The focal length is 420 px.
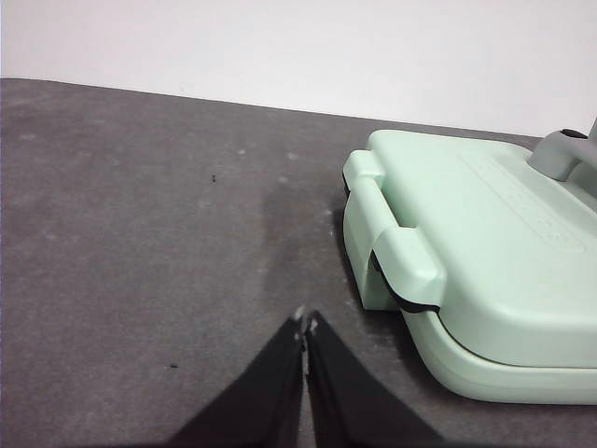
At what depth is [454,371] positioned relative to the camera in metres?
0.225

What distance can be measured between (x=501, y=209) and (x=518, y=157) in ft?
0.416

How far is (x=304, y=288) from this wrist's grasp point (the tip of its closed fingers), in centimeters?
20.1

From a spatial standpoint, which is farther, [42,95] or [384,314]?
[42,95]

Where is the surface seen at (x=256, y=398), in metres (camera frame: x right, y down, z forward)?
(-0.009, 0.032, 0.077)

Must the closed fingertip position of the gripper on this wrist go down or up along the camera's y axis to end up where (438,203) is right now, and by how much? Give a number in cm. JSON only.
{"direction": "up", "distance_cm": 4.3}

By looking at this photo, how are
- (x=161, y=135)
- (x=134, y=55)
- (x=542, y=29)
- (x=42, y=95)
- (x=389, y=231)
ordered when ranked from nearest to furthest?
(x=389, y=231) → (x=161, y=135) → (x=42, y=95) → (x=134, y=55) → (x=542, y=29)

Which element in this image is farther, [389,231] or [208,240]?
[208,240]

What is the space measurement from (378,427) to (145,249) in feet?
0.974

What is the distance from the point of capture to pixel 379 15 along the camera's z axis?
25.28 inches

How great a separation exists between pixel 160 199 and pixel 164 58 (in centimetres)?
33.2

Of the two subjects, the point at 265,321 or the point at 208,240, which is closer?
the point at 265,321

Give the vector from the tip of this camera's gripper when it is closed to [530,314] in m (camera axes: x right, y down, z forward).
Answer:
(0.106, 0.013, 0.079)

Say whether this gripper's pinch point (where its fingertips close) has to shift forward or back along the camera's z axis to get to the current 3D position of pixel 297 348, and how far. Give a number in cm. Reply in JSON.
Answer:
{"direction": "back", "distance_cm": 2.6}

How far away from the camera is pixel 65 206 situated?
0.365 metres

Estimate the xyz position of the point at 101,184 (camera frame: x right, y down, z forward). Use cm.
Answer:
(-19.4, -3.8, 40.4)

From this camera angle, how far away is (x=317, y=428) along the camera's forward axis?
103 millimetres

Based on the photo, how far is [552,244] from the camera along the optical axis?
257mm

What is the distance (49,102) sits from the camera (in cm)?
56.7

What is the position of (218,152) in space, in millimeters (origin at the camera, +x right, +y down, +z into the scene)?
(-105, -87, 513)

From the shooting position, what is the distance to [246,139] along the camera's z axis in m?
0.562

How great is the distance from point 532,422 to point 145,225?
0.313 meters

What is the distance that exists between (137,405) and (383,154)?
9.94 inches

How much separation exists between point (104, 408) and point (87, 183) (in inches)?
9.79

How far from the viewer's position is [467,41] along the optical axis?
67.7 centimetres

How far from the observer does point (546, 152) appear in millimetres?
352

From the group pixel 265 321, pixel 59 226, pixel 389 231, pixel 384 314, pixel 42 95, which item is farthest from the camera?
pixel 42 95
